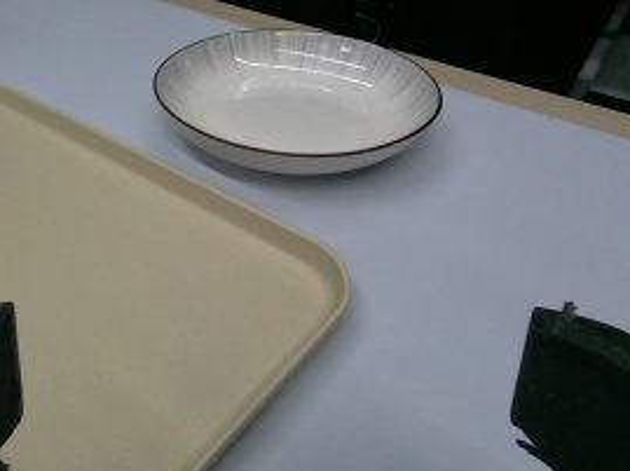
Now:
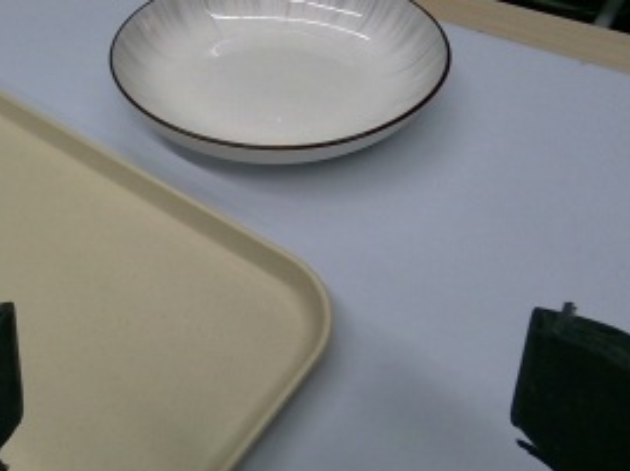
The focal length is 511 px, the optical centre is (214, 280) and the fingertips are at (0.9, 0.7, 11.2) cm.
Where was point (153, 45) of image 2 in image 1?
[187, 82]
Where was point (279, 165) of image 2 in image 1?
[297, 175]
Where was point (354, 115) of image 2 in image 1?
[360, 138]
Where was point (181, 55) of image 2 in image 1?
[210, 92]
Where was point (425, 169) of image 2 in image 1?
[421, 186]
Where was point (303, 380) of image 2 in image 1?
[315, 346]
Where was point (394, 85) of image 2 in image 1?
[395, 120]
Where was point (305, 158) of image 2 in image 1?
[319, 168]
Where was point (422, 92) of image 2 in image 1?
[419, 123]
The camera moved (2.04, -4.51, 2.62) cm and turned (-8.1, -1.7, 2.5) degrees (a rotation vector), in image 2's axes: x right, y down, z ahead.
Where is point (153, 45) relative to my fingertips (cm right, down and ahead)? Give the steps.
Match in image 1: (187, 82)
Lens distortion: small
With the camera's turn undone = (187, 82) rotated by (8.1, 1.7, -2.5) degrees = (190, -5)
Shift in y = -5 − 45 = -50 px
Pixels from centre = -5 − 280 = -285 px
Depth = (focal length × move down − pixels from centre × move ahead) ÷ shift = (511 × (-4.51) − (-285) × 2.62) ÷ (-50) = (-2304.61 − (-746.7)) ÷ (-50) = -1557.91 ÷ (-50) = 31.2 cm
Right of the camera = (x − centre x) × depth ÷ focal length = (153 − 214) × 31.2 ÷ 511 = -3.7 cm
Down from the camera = (y − centre y) × depth ÷ focal length = (45 − 280) × 31.2 ÷ 511 = -14.3 cm
From the fingertips = (right, down, depth) − fingertips = (-3.7, -14.3, 31.2) − (0.9, 0.7, 11.2) = (-4.6, -15.0, 20.0) cm
Would the fingertips close on that exact spot? no
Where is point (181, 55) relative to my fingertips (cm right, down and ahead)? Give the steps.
Match in image 1: (210, 92)
Lens distortion: small
With the camera's turn undone = (210, 92) rotated by (8.1, 1.7, -2.5) degrees = (215, 5)
Shift in y = 5 − 55 = -50 px
Pixels from centre = 5 − 280 = -275 px
Depth = (focal length × move down − pixels from centre × move ahead) ÷ shift = (511 × (-4.51) − (-275) × 2.62) ÷ (-50) = (-2304.61 − (-720.5)) ÷ (-50) = -1584.11 ÷ (-50) = 31.7 cm
Right of the camera = (x − centre x) × depth ÷ focal length = (181 − 214) × 31.7 ÷ 511 = -2.0 cm
Down from the camera = (y − centre y) × depth ÷ focal length = (55 − 280) × 31.7 ÷ 511 = -14.0 cm
From the fingertips = (right, down, depth) − fingertips = (-2.0, -14.0, 31.7) − (0.9, 0.7, 11.2) = (-2.9, -14.7, 20.5) cm
Would the fingertips close on that exact spot? no
